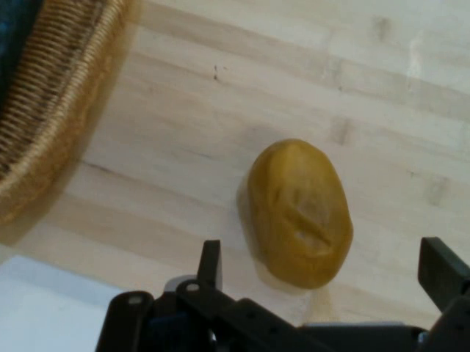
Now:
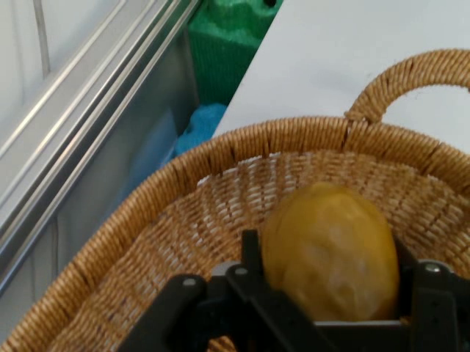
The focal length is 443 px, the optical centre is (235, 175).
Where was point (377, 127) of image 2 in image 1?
out of view
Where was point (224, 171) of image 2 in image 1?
out of view
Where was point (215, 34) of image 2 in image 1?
out of view
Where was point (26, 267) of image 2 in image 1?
out of view
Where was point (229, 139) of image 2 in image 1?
out of view
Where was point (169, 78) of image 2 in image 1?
out of view
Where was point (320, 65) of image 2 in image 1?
out of view
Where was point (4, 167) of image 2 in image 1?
out of view
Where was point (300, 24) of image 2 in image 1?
out of view
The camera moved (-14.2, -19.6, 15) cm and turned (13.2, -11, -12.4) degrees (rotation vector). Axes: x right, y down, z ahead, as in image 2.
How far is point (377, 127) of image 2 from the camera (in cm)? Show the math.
Same point in image 1: out of view, so can't triangulate
Estimated depth ≈ 26.1 cm
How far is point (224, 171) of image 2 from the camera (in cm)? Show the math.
Same point in image 1: out of view, so can't triangulate
Estimated depth ≈ 27.5 cm
